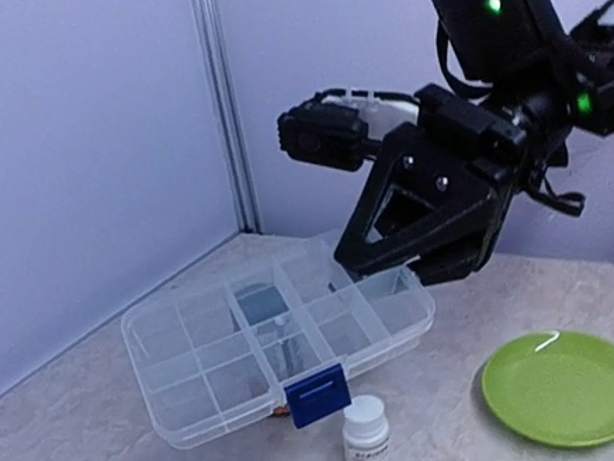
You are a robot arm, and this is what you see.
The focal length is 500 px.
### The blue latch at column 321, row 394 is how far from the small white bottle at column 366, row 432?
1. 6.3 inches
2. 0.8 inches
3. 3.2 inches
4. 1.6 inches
1.

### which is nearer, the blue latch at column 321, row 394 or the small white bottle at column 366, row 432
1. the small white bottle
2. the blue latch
2.

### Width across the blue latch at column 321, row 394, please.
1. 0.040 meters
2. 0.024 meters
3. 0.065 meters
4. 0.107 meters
2.

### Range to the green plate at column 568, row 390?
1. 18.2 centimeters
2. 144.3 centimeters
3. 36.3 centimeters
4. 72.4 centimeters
3.

